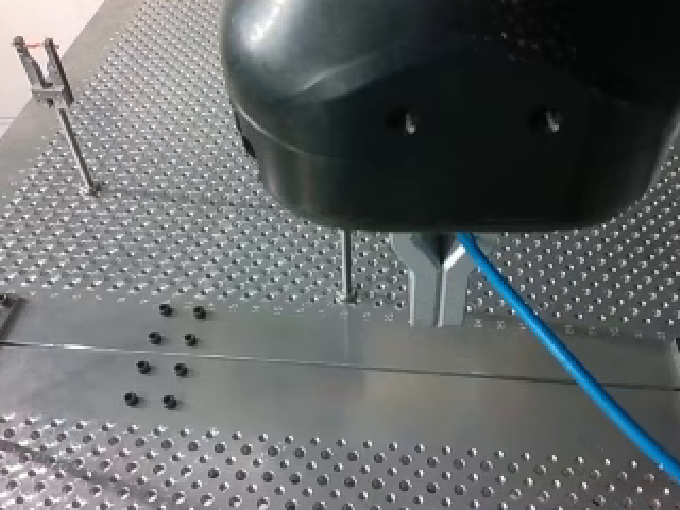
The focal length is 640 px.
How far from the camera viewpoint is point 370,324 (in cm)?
56.9

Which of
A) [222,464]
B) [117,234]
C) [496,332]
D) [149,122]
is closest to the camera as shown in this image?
[222,464]

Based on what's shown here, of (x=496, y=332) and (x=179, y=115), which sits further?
(x=179, y=115)

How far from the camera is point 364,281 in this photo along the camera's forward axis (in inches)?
23.86

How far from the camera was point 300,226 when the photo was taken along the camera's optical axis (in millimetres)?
658

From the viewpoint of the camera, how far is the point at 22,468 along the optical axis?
0.49m

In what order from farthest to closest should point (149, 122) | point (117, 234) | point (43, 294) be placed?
point (149, 122)
point (117, 234)
point (43, 294)

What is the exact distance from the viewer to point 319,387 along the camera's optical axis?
1.722 feet

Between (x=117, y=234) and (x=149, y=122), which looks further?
(x=149, y=122)

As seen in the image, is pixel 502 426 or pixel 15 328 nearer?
pixel 502 426

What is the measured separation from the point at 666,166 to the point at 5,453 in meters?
0.70

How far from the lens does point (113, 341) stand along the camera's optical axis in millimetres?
564

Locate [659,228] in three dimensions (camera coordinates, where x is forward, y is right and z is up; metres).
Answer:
(0.642, 0.327, 0.027)

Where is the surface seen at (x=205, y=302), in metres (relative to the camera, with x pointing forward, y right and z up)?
(0.591, -0.121, -0.043)

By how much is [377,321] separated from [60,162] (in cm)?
40.7

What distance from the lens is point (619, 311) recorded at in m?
0.57

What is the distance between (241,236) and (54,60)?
0.22 meters

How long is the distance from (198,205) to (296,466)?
31.6 centimetres

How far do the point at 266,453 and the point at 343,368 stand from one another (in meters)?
0.10

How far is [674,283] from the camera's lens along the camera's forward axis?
1.936 feet

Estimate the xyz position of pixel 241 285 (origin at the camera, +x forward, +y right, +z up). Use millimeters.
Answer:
(607, -91, -29)

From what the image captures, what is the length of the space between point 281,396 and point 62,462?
0.16 meters

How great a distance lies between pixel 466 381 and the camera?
52.4 centimetres
